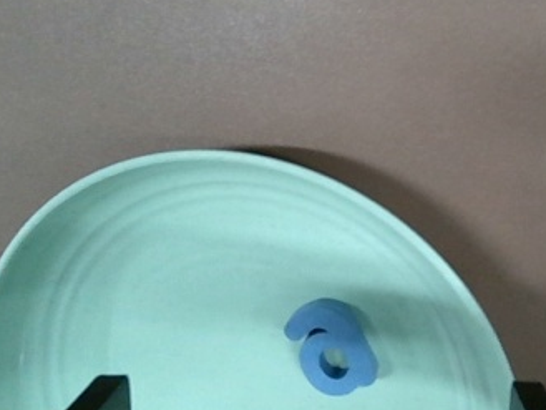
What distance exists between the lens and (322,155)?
0.22m

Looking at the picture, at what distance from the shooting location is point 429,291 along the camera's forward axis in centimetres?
21.0

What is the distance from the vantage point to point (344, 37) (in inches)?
8.23

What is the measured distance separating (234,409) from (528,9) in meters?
0.18

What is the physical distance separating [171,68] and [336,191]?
80 millimetres

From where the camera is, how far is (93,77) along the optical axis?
24.3cm

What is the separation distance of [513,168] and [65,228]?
0.16 m

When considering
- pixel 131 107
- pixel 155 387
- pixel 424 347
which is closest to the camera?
pixel 424 347

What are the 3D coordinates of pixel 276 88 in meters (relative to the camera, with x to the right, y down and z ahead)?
(0.001, -0.040, 0.221)

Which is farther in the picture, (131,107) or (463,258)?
(131,107)

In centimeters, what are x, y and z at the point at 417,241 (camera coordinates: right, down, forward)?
(4.2, 1.1, 18.6)

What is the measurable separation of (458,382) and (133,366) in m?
0.12

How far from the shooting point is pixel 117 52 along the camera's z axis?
0.779ft

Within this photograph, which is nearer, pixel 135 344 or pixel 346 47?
pixel 346 47

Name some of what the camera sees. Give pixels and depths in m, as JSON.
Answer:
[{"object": "round pale mint-green plastic plate", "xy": [125, 264], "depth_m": 0.251}]

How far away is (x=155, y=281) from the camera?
0.819ft

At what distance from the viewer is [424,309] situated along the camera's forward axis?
0.706 ft

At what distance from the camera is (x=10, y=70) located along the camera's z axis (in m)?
0.25
